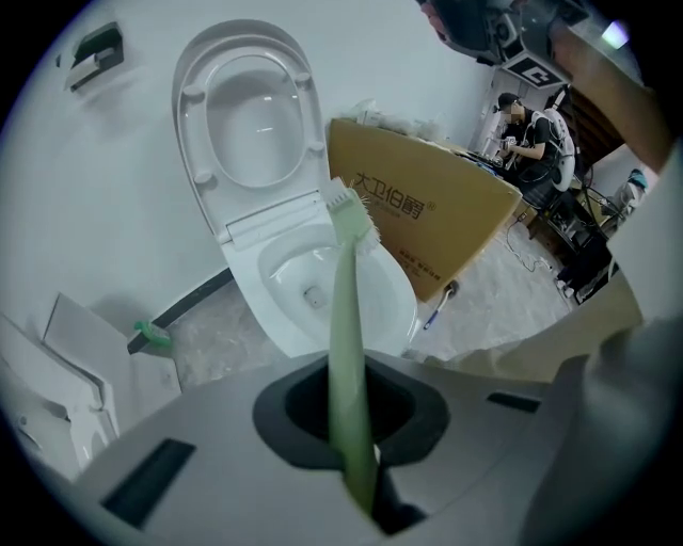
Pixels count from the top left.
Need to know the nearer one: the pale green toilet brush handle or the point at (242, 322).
The pale green toilet brush handle
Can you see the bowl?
Yes
